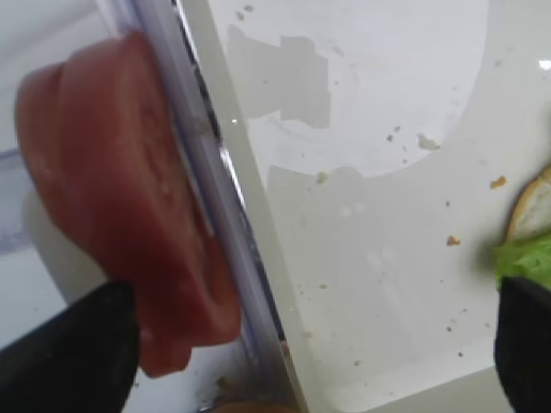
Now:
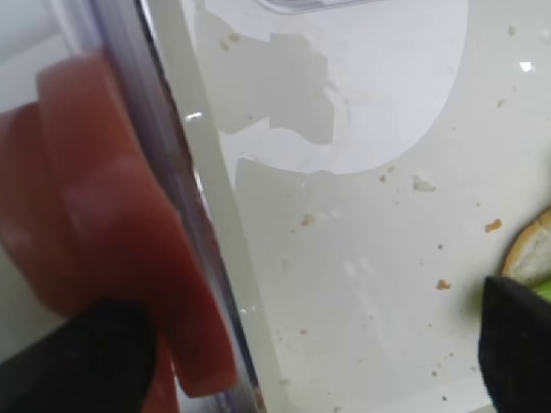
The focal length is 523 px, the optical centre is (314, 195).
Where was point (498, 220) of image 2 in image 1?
[502, 177]
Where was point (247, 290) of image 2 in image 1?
[269, 245]
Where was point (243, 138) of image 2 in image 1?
[260, 102]
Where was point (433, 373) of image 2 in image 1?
[448, 329]
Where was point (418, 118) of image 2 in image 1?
[420, 79]
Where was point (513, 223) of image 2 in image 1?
[516, 179]
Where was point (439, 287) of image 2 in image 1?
[449, 243]
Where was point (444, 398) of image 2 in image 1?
[460, 354]
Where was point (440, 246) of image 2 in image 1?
[447, 203]
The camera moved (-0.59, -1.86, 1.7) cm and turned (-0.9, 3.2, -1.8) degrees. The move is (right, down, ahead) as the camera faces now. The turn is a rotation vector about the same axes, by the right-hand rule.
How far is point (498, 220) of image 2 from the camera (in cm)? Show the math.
Same point in image 1: (502, 177)
Lens distortion: small
Without the rotation = (502, 177) rotated by (0.9, -3.2, 1.8) degrees = (470, 175)
Parallax in y = 175 - 220 = -45 px
Pixels from centre = 175 - 195 = -20 px
Depth = (focal length * move down - pixels from centre * move ahead) / parallax = (523 * (-1.86) - (-20) * 1.7) / (-45) = (-972.78 - (-34)) / (-45) = -938.78 / (-45) = 20.9 cm
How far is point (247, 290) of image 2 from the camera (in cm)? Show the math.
Same point in image 1: (269, 245)
Lens distortion: small
Without the rotation = (269, 245) rotated by (0.9, -3.2, 1.8) degrees = (238, 235)
Parallax in y = 235 - 290 = -55 px
Pixels from centre = 235 - 195 = 40 px
Depth = (focal length * move down - pixels from centre * move ahead) / parallax = (523 * (-1.86) - 40 * 1.7) / (-55) = (-972.78 - 68) / (-55) = -1040.78 / (-55) = 18.9 cm
